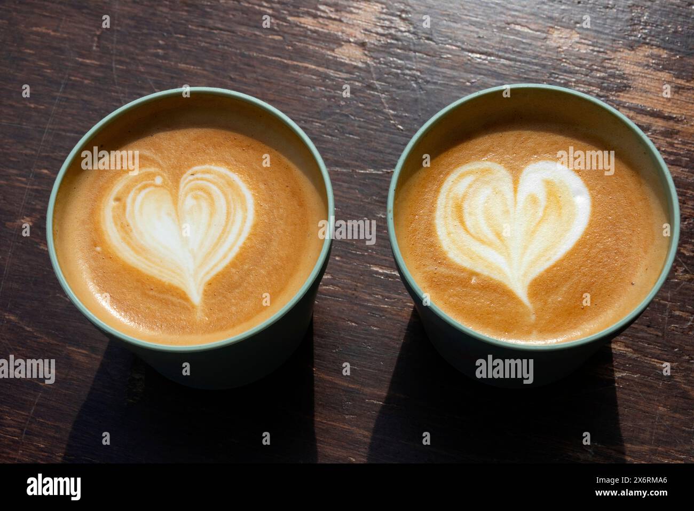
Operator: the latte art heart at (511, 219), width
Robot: Around 49 mm
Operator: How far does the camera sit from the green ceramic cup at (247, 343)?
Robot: Around 352 mm
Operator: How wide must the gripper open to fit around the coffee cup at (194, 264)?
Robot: Around 91 mm
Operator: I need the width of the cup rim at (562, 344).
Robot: Around 88 mm
